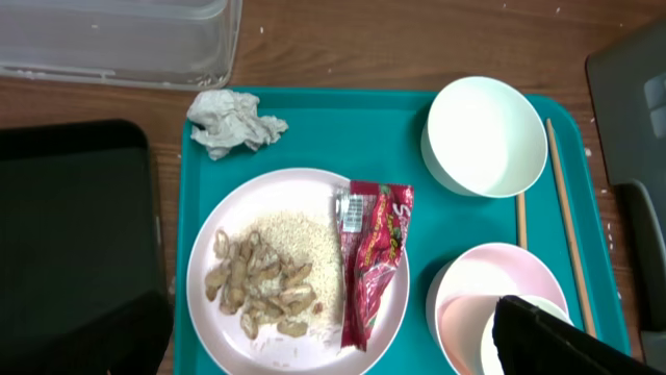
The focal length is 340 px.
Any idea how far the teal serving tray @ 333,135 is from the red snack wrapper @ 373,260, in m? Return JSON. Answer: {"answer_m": 0.13}
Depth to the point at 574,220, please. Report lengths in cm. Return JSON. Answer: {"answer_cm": 36}
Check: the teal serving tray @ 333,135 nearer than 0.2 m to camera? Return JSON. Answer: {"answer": false}
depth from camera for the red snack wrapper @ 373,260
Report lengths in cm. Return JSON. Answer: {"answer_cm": 28}
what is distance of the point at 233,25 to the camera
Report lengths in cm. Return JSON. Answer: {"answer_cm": 34}
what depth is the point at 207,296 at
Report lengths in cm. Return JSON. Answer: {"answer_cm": 28}
